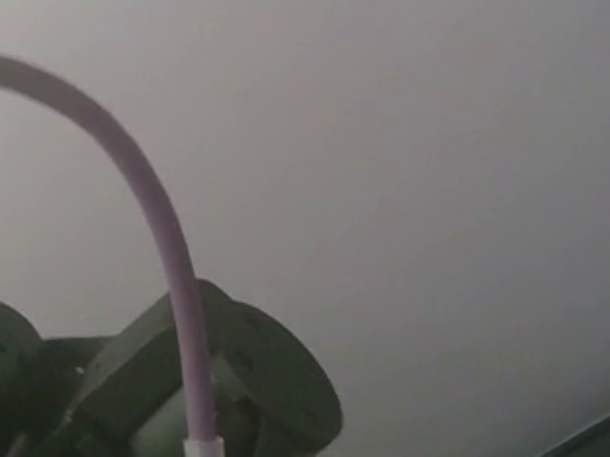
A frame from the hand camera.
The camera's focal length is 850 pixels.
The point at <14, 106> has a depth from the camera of 63.9cm.
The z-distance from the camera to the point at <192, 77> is 67.5cm.
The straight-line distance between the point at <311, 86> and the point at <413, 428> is 32.2cm.
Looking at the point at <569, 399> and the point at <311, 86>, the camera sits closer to the point at <311, 86>.
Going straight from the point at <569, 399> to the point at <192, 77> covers 46.2cm.
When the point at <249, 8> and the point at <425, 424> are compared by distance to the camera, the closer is the point at <249, 8>.
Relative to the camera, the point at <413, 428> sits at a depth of 79.7cm.
